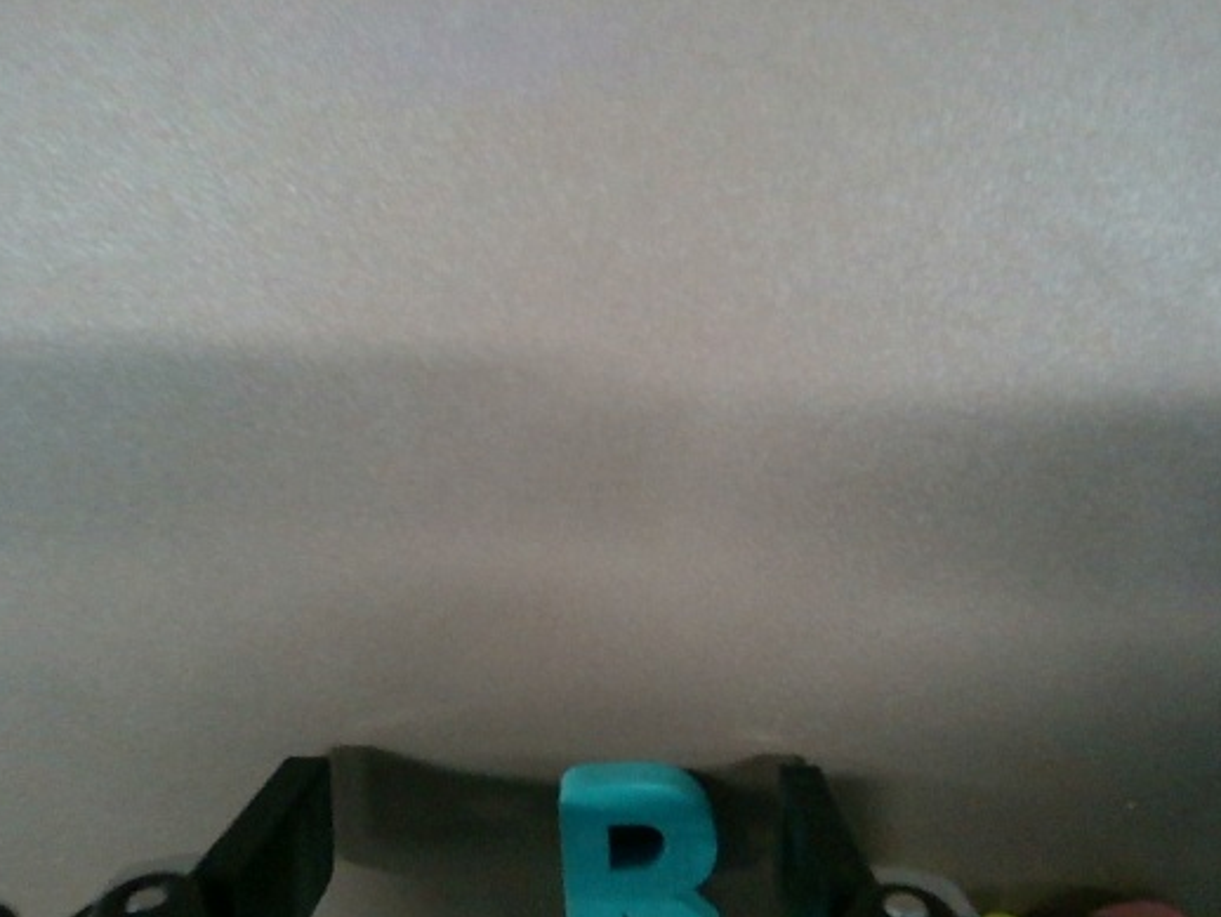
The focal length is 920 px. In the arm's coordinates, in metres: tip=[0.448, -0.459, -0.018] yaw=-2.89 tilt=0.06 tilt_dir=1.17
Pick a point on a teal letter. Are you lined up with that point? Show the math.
Teal letter: pixel (637, 821)
Spot straight below the gripper: (553, 822)
Offset right in the image ≈ 0.015 m
Offset up in the image ≈ 0.010 m
Image right, in the arm's axes = (cos(yaw), sin(yaw)) = (cos(-2.89), sin(-2.89)) = (-0.969, -0.249)
Image up, in the arm's axes = (-sin(yaw), cos(yaw)) = (0.249, -0.969)
Move = offset right × image right + offset up × image up = 0.015 × (-0.969, -0.249) + 0.010 × (0.249, -0.969) = (-0.012, -0.013) m
Goal = tip + move = (0.448, -0.459) + (-0.012, -0.013) = (0.436, -0.472) m
Distance to move = √((-0.012)² + (-0.013)²) = 0.018 m
Lined up (within 0.02 m)? 0.018 < 0.02, so yes
